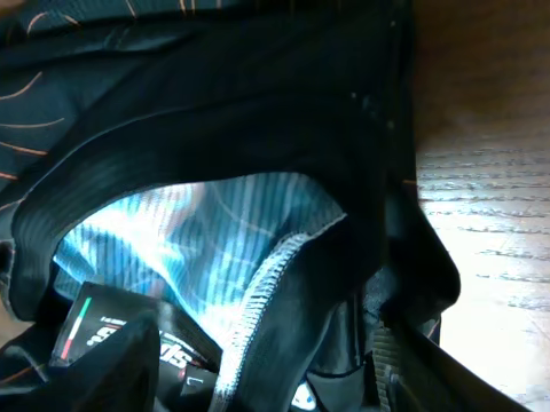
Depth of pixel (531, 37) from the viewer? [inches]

Pixel (531, 37) sits about 3.7 inches away.

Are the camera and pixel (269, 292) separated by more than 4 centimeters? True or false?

True

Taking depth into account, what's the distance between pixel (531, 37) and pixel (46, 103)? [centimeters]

It's about 12.6 centimeters.

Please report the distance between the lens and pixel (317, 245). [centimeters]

Somewhere near 7.6 centimeters.

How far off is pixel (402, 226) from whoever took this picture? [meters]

Somewhere near 0.090 meters.

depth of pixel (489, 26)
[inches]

I'd estimate 3.8 inches.

